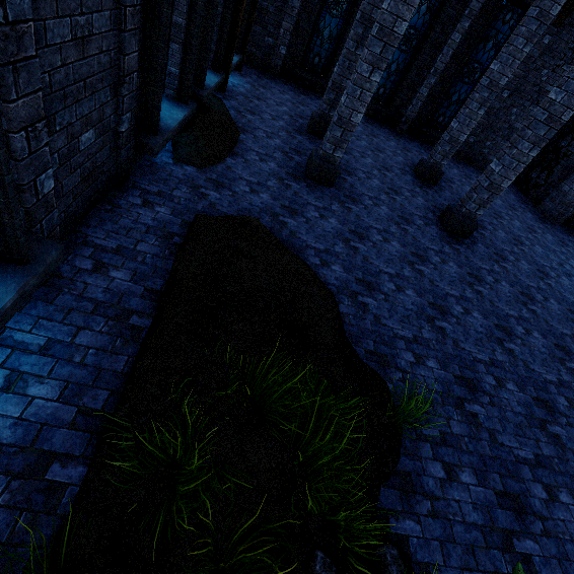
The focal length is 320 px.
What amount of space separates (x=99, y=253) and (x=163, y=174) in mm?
2222

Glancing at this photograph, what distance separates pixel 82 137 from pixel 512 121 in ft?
54.2

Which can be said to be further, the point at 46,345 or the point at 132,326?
the point at 132,326

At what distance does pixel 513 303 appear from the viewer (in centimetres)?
712

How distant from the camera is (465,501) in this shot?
3622 millimetres

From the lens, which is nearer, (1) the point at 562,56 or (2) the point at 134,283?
(2) the point at 134,283

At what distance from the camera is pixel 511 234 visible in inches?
404

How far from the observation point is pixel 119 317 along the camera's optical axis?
3596 millimetres

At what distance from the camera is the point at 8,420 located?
268cm

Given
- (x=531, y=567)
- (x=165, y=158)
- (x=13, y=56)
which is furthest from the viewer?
(x=165, y=158)

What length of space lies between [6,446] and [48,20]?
11.1 feet

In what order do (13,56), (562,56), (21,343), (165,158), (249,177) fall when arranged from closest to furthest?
1. (13,56)
2. (21,343)
3. (165,158)
4. (249,177)
5. (562,56)

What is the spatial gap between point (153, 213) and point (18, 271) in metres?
2.28

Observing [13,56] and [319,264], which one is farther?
[319,264]

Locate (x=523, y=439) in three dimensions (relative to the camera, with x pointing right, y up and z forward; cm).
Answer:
(328, -210, 453)

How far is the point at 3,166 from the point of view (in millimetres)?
2265

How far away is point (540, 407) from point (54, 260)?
22.5ft

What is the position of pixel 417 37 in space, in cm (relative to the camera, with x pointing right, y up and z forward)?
(505, 970, 1207)

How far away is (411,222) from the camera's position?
8.07 metres

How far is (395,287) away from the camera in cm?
589

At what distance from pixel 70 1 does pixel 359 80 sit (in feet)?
16.5

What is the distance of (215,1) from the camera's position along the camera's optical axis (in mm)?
6221

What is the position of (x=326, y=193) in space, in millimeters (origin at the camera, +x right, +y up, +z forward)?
(914, 2207, 7468)
